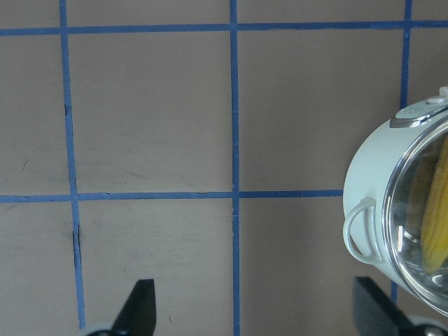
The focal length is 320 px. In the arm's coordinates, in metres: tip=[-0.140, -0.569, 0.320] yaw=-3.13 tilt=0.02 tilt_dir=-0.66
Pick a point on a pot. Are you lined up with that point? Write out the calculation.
Pot: pixel (371, 175)
Spot straight below the gripper: (238, 188)
Offset right in the picture ≈ 0.153 m
Offset up in the picture ≈ 0.027 m
Picture right, in the arm's axes = (cos(yaw), sin(yaw)) = (cos(-3.13), sin(-3.13)) = (-1.000, -0.012)
Picture up, in the arm's axes = (-sin(yaw), cos(yaw)) = (0.012, -1.000)
Move = offset right * picture right + offset up * picture up = 0.153 * (-1.000, -0.012) + 0.027 * (0.012, -1.000) = (-0.153, -0.029) m
Goal = tip + move = (-0.140, -0.569) + (-0.153, -0.029) = (-0.293, -0.598) m
Distance to move = sqrt((-0.153)^2 + (-0.029)^2) = 0.156 m
Lined up (within 0.02 m)? 0.156 >= 0.02, so no
